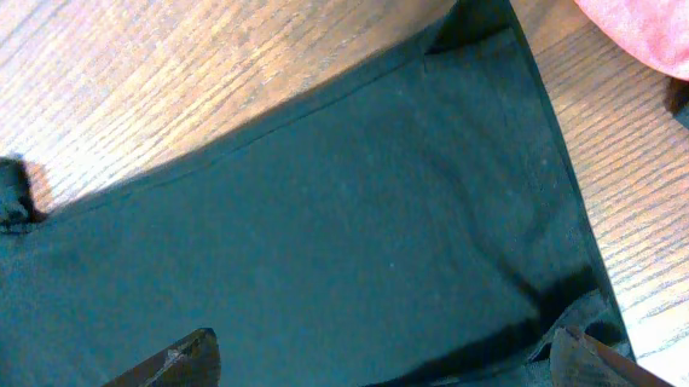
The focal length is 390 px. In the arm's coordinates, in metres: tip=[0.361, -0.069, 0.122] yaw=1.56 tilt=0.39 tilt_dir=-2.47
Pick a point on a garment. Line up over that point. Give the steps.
Garment: at (365, 236)
Where the gripper would land: (442, 248)
Gap right in the picture ≈ -0.045 m
Gap up in the picture ≈ 0.005 m
Picture right, in the arm's axes = (cos(yaw), sin(yaw)) = (cos(1.56), sin(1.56)) = (0.011, 1.000)
Picture up, in the arm's axes = (-sin(yaw), cos(yaw)) = (-1.000, 0.011)
Move = gap right × picture right + gap up × picture up = -0.045 × (0.011, 1.000) + 0.005 × (-1.000, 0.011) = (-0.005, -0.045) m
Goal = tip + move = (0.361, -0.069) + (-0.005, -0.045) = (0.356, -0.114) m
Length of the move = √((-0.005)² + (-0.045)²) = 0.045 m
Lined up already (within 0.02 m)? 0.045 ≥ 0.02, so no
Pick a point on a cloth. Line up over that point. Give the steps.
Cloth: at (682, 35)
Where the gripper would land: (442, 248)
Gap right in the picture ≈ 0.100 m
Gap up in the picture ≈ 0.101 m
Picture right, in the arm's axes = (cos(yaw), sin(yaw)) = (cos(1.56), sin(1.56)) = (0.011, 1.000)
Picture up, in the arm's axes = (-sin(yaw), cos(yaw)) = (-1.000, 0.011)
Move = gap right × picture right + gap up × picture up = 0.100 × (0.011, 1.000) + 0.101 × (-1.000, 0.011) = (-0.100, 0.101) m
Goal = tip + move = (0.361, -0.069) + (-0.100, 0.101) = (0.261, 0.032) m
Length of the move = √((-0.100)² + 0.101²) = 0.142 m
Lined up already (within 0.02 m)? 0.142 ≥ 0.02, so no
